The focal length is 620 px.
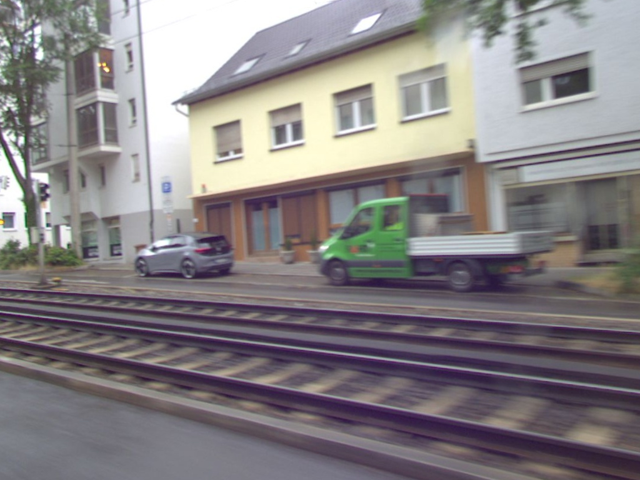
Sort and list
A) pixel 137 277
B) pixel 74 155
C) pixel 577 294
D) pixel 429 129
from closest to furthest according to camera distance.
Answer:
pixel 577 294
pixel 429 129
pixel 137 277
pixel 74 155

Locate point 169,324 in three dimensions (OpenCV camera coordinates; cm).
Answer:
(-241, 131, 991)

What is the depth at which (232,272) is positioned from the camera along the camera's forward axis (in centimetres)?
2318

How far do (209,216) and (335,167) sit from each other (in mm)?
7221

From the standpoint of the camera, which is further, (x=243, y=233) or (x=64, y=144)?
(x=64, y=144)

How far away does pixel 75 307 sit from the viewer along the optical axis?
512 inches

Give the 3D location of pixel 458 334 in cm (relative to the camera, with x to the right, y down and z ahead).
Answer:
(199, 132, 907)

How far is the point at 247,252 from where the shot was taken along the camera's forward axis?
25916 millimetres

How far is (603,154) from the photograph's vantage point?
55.8 ft

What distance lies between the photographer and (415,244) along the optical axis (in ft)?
49.5

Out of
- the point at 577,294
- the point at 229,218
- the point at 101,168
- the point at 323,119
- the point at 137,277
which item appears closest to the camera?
the point at 577,294

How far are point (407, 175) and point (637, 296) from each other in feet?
31.8

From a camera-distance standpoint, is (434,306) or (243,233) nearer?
(434,306)

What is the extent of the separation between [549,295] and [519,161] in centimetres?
568

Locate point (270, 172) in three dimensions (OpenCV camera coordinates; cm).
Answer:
(-195, -261, 2485)

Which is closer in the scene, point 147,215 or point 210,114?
point 210,114

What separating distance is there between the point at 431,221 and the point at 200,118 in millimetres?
15531

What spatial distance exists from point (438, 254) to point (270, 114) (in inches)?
488

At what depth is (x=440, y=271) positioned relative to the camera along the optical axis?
49.7 ft

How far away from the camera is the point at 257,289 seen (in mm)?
17808

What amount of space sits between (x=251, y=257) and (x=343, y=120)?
6827 millimetres

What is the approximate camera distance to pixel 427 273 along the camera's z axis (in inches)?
593

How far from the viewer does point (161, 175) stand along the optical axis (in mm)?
30258
